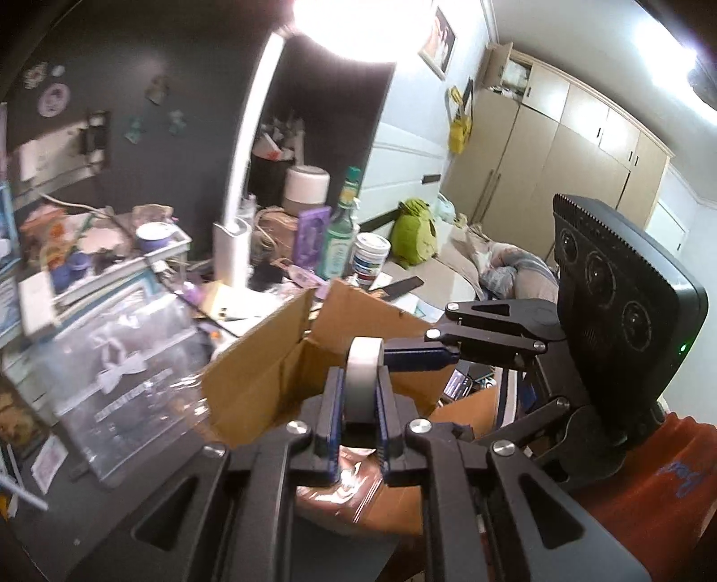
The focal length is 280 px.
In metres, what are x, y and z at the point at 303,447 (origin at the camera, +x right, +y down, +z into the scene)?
(-0.016, 0.044, 0.075)

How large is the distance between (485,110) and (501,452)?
2.737m

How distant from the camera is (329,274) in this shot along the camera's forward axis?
1.736ft

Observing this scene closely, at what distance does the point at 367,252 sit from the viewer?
1.865ft

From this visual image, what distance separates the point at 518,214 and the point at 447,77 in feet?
4.831

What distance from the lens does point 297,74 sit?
1.455 ft

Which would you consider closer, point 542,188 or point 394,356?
point 394,356

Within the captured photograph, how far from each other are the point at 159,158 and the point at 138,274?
229 mm

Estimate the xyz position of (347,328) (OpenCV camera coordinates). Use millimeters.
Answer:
(-9, 26, 275)

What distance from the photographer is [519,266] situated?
1.316m

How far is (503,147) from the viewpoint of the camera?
191.9 cm

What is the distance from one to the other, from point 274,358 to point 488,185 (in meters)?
2.582

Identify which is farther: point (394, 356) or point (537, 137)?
point (537, 137)

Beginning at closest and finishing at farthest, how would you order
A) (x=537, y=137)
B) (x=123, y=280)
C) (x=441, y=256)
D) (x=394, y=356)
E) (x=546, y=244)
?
(x=394, y=356) < (x=123, y=280) < (x=441, y=256) < (x=537, y=137) < (x=546, y=244)

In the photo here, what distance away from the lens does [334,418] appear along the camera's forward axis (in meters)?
0.086

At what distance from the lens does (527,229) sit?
7.082 feet

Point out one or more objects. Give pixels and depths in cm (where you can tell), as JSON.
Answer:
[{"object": "open cardboard box", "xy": [268, 358], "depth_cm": 22.0}, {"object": "white desk lamp", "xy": [237, 192], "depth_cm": 35.9}, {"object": "white tape roll", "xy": [363, 381], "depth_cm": 11.3}, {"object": "clear plastic bag", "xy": [120, 358]}]

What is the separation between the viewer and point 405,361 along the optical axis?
13.3 cm
